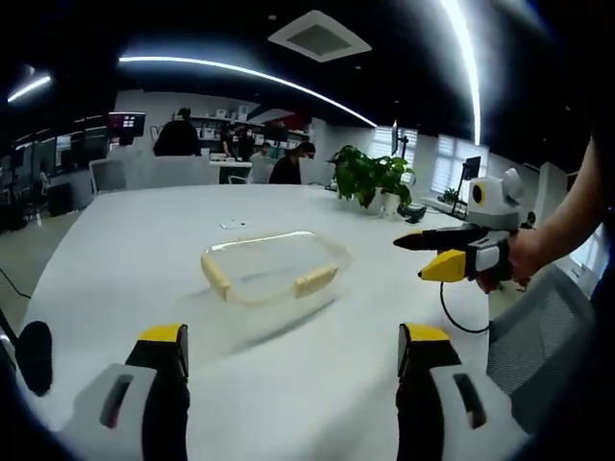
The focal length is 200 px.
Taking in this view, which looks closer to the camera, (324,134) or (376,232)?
(376,232)

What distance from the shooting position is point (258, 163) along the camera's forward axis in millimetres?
2620

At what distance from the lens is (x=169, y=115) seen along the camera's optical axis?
3642mm

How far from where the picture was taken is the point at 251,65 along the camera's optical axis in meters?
2.819

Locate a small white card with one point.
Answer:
[232,224]

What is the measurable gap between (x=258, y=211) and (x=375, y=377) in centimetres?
56.0

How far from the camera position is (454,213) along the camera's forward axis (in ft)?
7.978

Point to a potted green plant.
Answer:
(370, 176)

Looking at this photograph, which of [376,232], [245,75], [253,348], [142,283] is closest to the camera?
[253,348]

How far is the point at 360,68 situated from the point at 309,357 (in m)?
4.006

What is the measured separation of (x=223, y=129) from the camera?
478.1 centimetres

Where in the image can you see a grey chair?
(533, 327)

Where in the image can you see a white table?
[124,230]

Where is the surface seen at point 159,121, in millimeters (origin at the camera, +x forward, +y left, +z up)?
(3507, 3496, 2707)

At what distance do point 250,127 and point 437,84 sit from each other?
4.571 meters

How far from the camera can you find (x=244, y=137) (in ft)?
13.714

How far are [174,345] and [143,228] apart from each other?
1.470 feet

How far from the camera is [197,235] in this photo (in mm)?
400

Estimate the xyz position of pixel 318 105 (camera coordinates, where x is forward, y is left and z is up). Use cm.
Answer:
(511.7, -45.8, 371.2)

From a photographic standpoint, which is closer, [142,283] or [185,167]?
[142,283]

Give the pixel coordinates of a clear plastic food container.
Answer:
(270,267)

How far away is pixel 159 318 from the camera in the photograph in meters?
0.178
